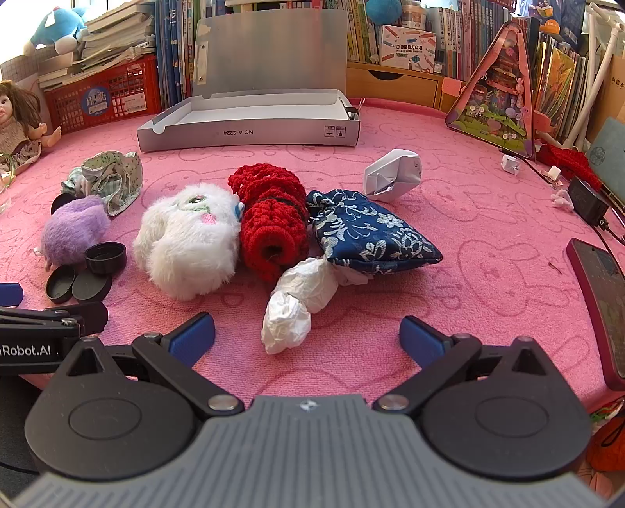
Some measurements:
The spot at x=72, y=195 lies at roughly 8.4 in from the camera.
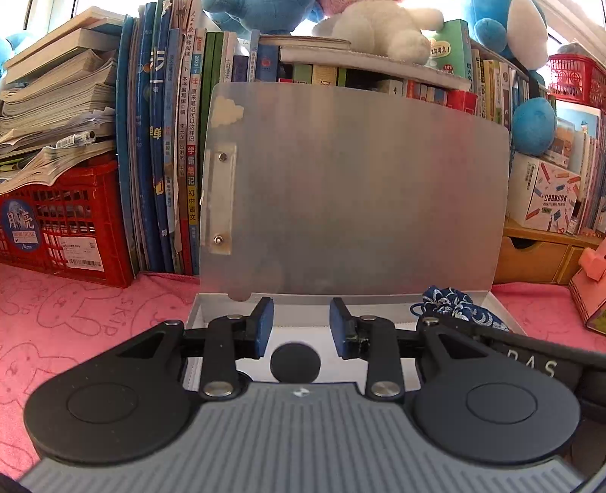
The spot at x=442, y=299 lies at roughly 6.9 in from the camera.
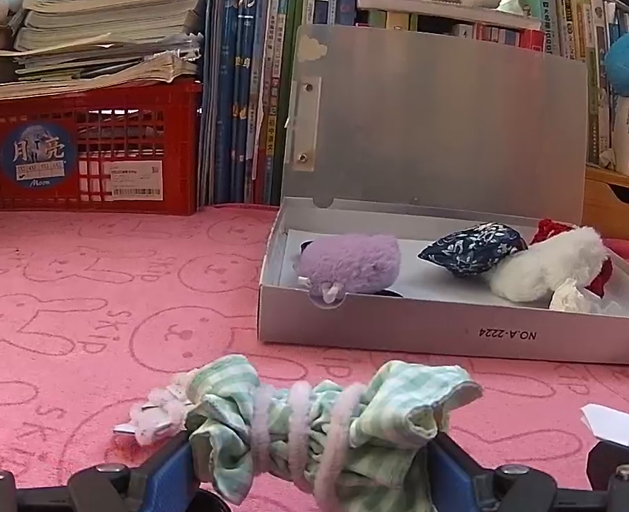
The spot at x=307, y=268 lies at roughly 13.7 in from the camera.
